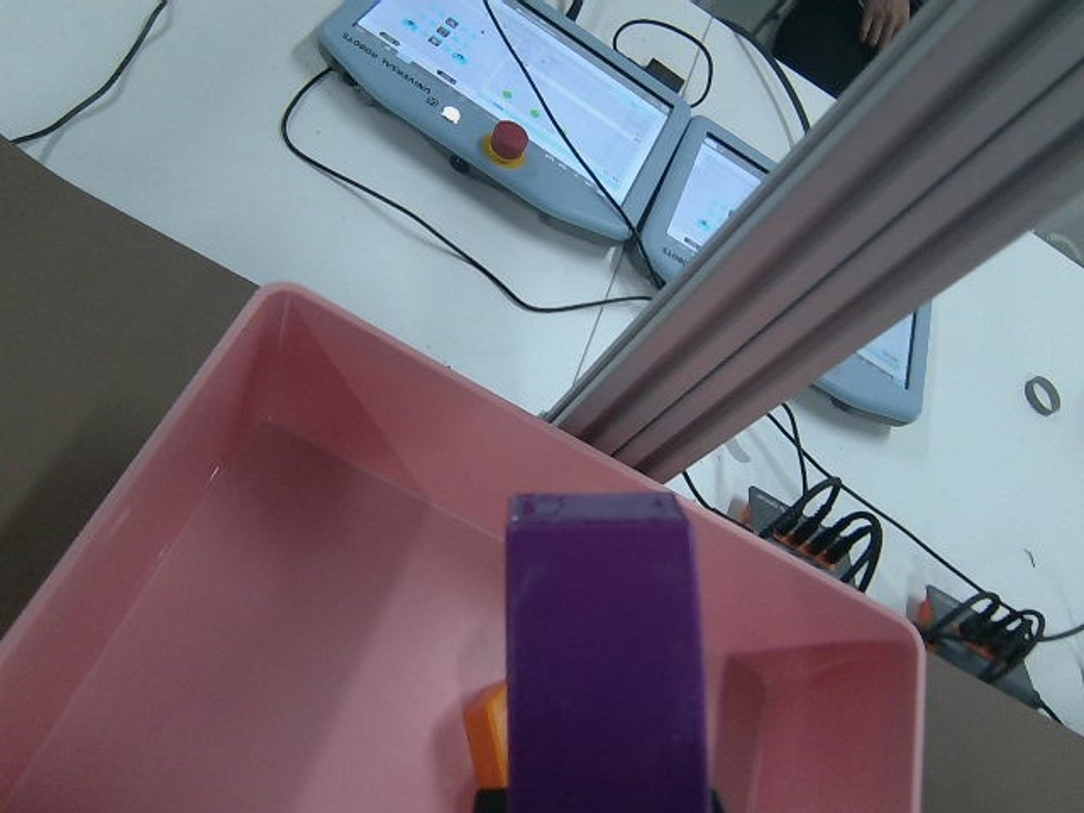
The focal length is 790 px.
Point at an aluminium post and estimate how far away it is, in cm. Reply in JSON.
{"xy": [812, 288], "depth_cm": 26.7}
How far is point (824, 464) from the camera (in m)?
0.678
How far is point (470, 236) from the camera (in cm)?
63.3
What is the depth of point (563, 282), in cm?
65.0
